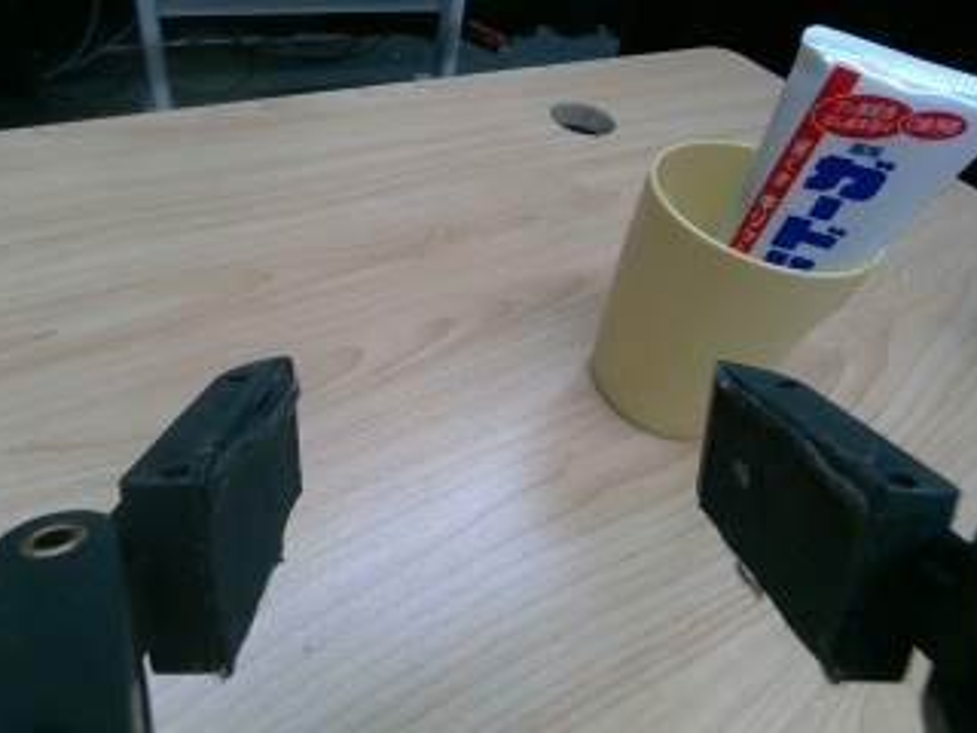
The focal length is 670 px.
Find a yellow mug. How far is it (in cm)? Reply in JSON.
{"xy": [688, 306], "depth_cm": 23.8}
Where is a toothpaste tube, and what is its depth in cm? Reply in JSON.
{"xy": [883, 151], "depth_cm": 19.7}
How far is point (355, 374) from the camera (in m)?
0.293
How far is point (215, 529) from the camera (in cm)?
6.9
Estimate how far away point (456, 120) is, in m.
0.461
